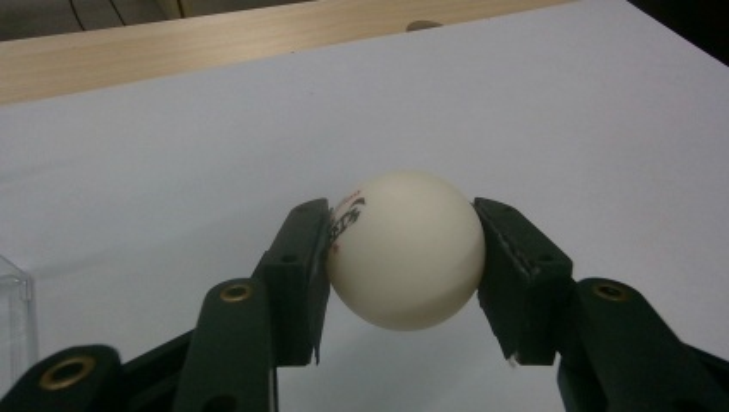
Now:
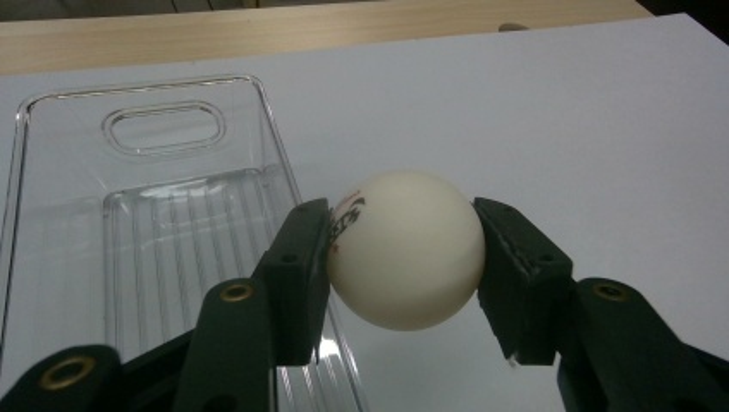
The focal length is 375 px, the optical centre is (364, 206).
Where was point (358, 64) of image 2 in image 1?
[206, 92]
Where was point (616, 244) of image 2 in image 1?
hidden
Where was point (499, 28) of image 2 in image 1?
[407, 27]
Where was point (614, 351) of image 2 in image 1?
on the gripper
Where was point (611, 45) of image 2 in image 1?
[534, 36]
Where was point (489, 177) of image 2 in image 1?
hidden
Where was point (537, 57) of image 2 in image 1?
[445, 59]
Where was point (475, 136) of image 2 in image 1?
[360, 174]
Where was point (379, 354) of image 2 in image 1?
out of view
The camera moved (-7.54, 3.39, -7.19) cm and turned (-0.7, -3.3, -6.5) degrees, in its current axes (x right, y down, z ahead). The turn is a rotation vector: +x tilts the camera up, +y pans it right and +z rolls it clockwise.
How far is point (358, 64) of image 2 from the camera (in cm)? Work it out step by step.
Match in image 1: (206, 92)
Lens distortion: small
Without the rotation = (206, 92) rotated by (0.7, 3.3, 6.5) degrees = (244, 74)
Shift in x = 244 - 358 = -114 px
Pixels from centre = 244 - 364 = -120 px
Depth = (focal length * move right - pixels from centre * move ahead) / shift = (375 * (-7.54) - (-120) * (-7.19)) / (-114) = (-2827.5 - 862.8) / (-114) = -3690.3 / (-114) = 32.4 cm
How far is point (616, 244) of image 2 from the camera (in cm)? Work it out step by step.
Match in image 1: hidden, so can't triangulate
Estimated depth ≈ 26.0 cm
